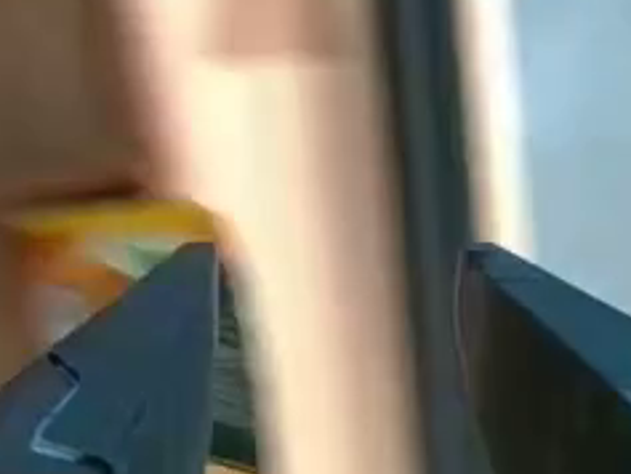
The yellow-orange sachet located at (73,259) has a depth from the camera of 19.1 cm.
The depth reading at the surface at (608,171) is 132.9 cm.
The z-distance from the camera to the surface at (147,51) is 18.1 cm.
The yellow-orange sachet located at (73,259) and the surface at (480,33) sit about 12.7 cm from each other.
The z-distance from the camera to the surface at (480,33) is 23.9 cm.
